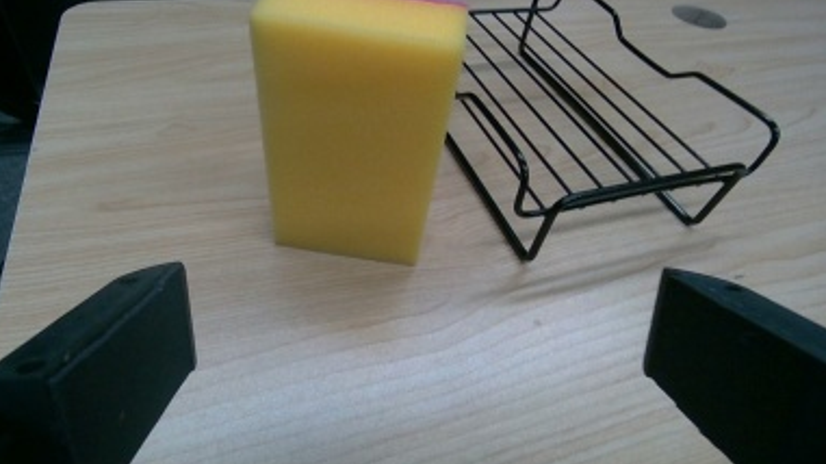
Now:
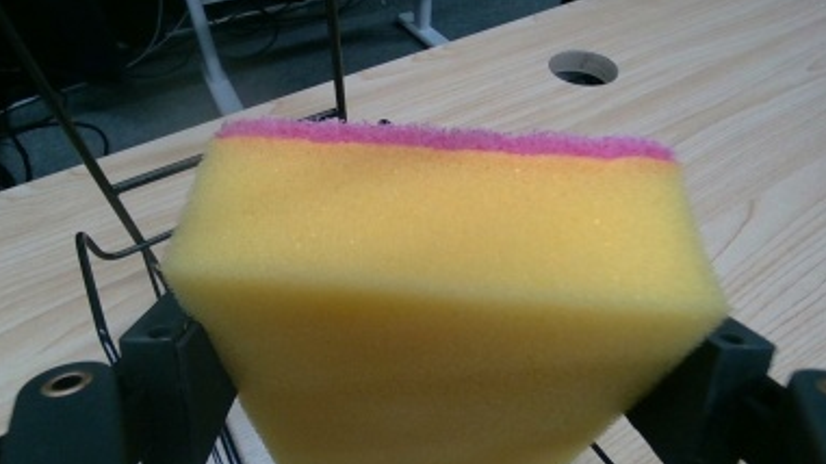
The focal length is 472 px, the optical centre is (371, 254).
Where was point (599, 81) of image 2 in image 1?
[711, 26]
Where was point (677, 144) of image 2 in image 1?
[763, 70]
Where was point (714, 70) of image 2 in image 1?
[806, 37]
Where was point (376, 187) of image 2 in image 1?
out of view
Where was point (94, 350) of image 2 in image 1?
hidden
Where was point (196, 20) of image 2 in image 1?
out of view
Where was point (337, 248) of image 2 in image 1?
out of view
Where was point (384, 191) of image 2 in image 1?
out of view
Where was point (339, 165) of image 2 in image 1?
out of view
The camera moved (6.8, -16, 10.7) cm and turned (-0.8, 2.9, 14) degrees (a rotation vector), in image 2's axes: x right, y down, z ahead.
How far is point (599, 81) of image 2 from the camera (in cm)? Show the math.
Same point in image 1: (711, 26)
Lens distortion: small
Corrected for the turn = (711, 26) rotated by (0.8, -2.9, -14) degrees = (615, -46)
Disparity in y = -46 − 81 = -127 px
Pixels from centre = -46 − 254 = -300 px
Depth = (focal length × move down − pixels from centre × move ahead) ÷ disparity = (472 × (-16) − (-300) × 10.7) ÷ (-127) = (-7552 − (-3210)) ÷ (-127) = -4342 ÷ (-127) = 34.2 cm
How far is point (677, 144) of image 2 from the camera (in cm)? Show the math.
Same point in image 1: (763, 70)
Lens distortion: small
Corrected for the turn = (763, 70) rotated by (0.8, -2.9, -14) degrees = (673, -15)
Disparity in y = -15 − 144 = -159 px
Pixels from centre = -15 − 254 = -269 px
Depth = (focal length × move down − pixels from centre × move ahead) ÷ disparity = (472 × (-16) − (-269) × 10.7) ÷ (-159) = (-7552 − (-2878.3)) ÷ (-159) = -4673.7 ÷ (-159) = 29.4 cm
